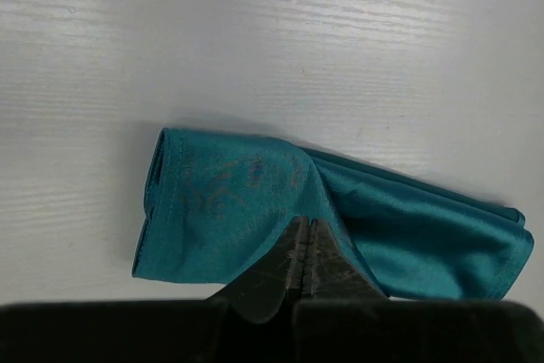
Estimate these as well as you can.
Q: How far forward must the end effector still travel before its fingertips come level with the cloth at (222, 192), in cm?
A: 3.6
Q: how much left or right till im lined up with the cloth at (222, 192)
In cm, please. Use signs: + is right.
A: -4.3
